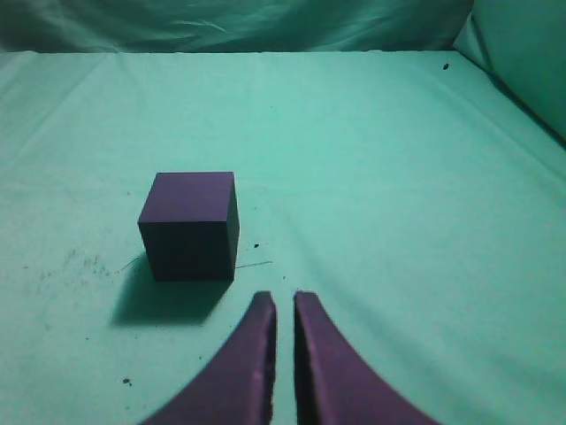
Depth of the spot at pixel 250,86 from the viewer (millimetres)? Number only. 580
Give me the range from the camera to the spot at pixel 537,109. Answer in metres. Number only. 0.501
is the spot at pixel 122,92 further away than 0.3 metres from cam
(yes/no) yes
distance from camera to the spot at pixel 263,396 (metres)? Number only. 0.072
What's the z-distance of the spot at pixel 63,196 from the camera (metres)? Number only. 0.393
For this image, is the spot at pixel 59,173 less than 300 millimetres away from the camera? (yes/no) no
